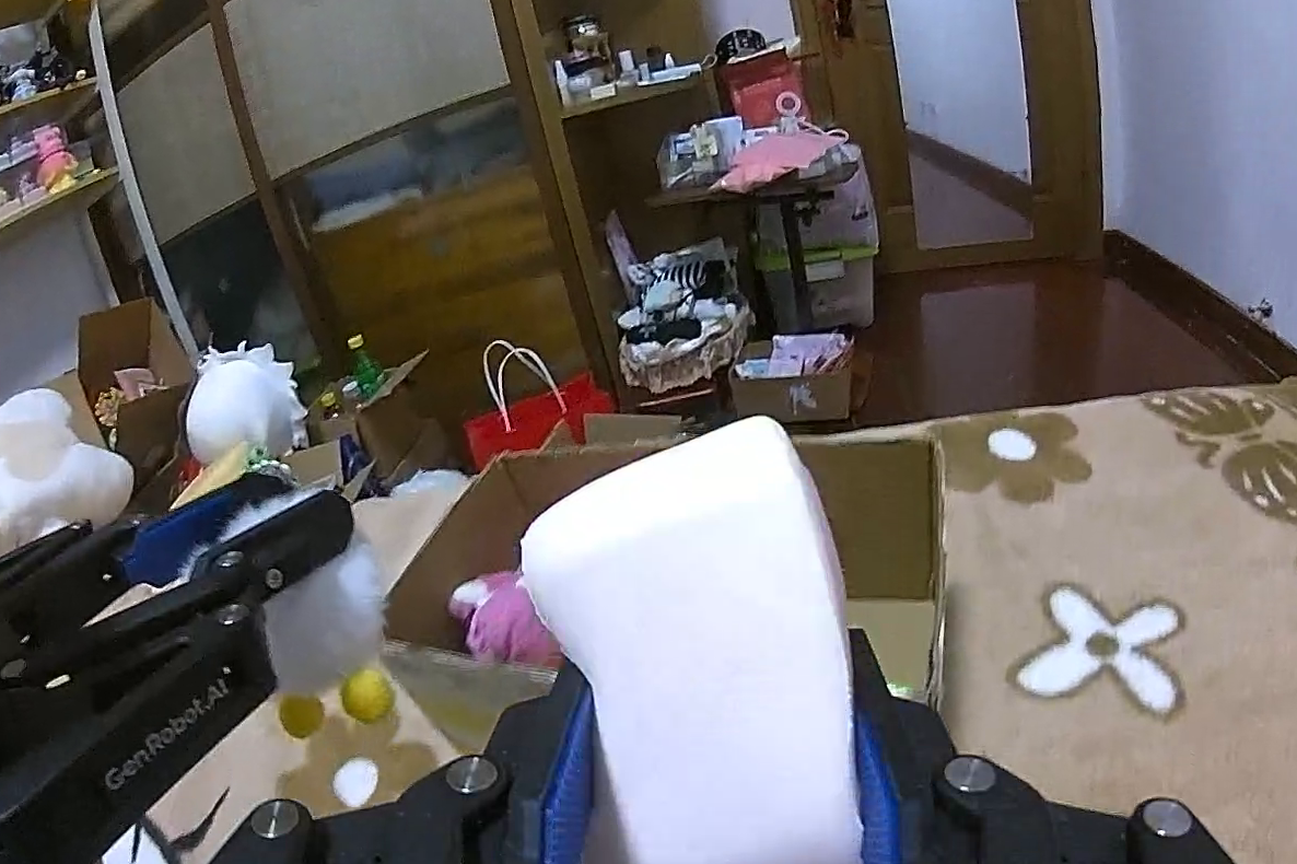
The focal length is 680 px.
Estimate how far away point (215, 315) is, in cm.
146.1
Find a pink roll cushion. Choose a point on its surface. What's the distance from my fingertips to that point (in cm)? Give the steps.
Where the fingertips would meet: pixel (726, 660), depth ≈ 12.9 cm
Pink roll cushion: pixel (713, 690), depth ≈ 9.0 cm
Forward = object depth − fingertip depth = 9.0 − 12.9 = -3.9 cm
Right of the fingertips ≈ -0.2 cm
Down from the fingertips ≈ -0.7 cm
Total distance = √(forward² + right² + down²) = √((-3.9)² + (-0.2)² + (-0.7)²) = 4.0 cm
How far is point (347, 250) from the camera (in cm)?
136.9
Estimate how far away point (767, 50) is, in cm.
144.1
